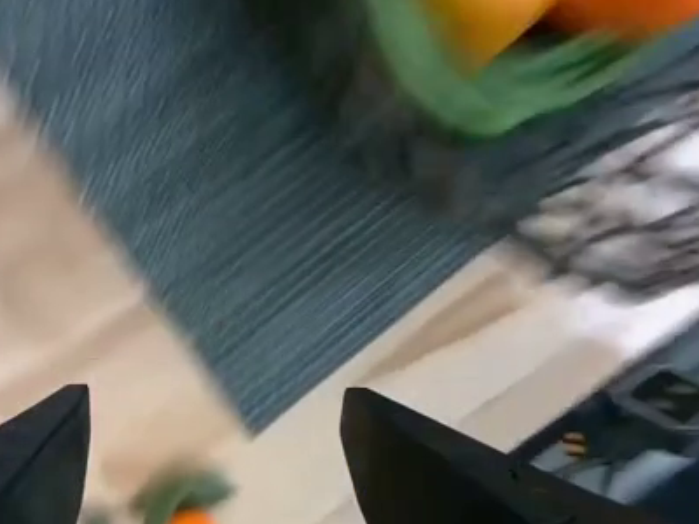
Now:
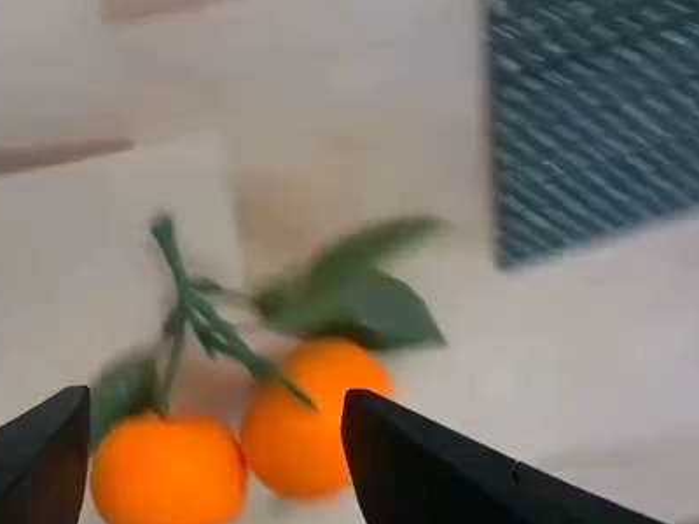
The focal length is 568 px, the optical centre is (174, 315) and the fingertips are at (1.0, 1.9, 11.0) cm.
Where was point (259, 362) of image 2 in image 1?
out of view
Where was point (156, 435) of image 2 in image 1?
out of view
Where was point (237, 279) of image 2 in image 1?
[112, 501]
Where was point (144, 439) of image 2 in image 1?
out of view
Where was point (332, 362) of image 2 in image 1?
out of view
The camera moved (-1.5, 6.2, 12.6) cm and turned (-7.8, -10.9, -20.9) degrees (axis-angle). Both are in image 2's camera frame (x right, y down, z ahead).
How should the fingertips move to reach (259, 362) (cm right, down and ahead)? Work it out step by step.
In image 1: out of view, so can't triangulate
Estimated depth ≈ 16.4 cm
Right of the camera = (x - centre x) · depth / focal length = (259 - 174) · 16.4 / 568 = 2.5 cm
Down from the camera = (y - centre y) · depth / focal length = (362 - 315) · 16.4 / 568 = 1.4 cm
Offset = (right, down, depth) - fingertips = (2.5, 1.4, 16.4) - (1.0, 1.9, 11.0) = (1.5, -0.5, 5.4) cm
Would closing now pinch that exact spot? no
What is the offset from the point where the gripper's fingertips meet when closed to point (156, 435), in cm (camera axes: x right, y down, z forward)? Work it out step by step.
In image 1: out of view, so can't triangulate
Estimated depth ≈ 15.3 cm
Right of the camera = (x - centre x) · depth / focal length = (156 - 174) · 15.3 / 568 = -0.5 cm
Down from the camera = (y - centre y) · depth / focal length = (435 - 315) · 15.3 / 568 = 3.2 cm
Offset = (right, down, depth) - fingertips = (-0.5, 3.2, 15.3) - (1.0, 1.9, 11.0) = (-1.5, 1.3, 4.3) cm
Would closing now pinch that exact spot? no
